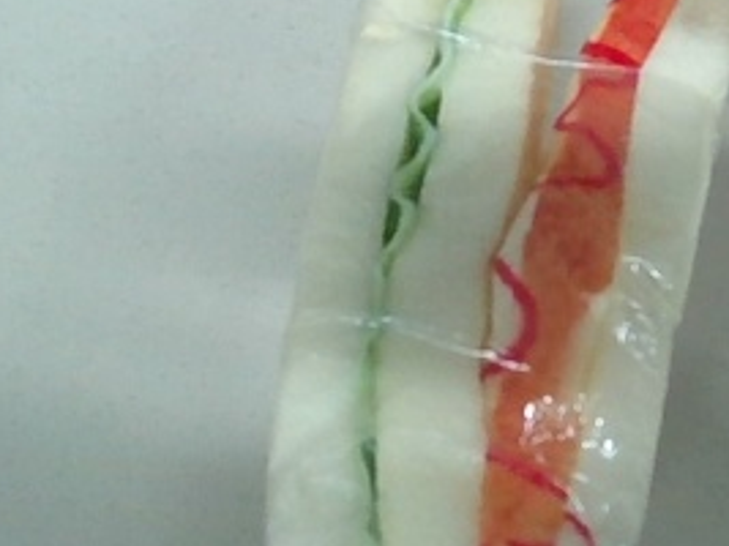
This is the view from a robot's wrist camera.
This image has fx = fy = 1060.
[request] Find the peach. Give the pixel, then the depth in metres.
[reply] no peach in this image
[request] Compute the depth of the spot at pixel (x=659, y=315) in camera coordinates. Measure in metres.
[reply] 0.115 m
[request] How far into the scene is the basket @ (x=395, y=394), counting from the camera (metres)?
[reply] not visible
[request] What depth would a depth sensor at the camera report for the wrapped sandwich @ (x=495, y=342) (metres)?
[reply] 0.116 m
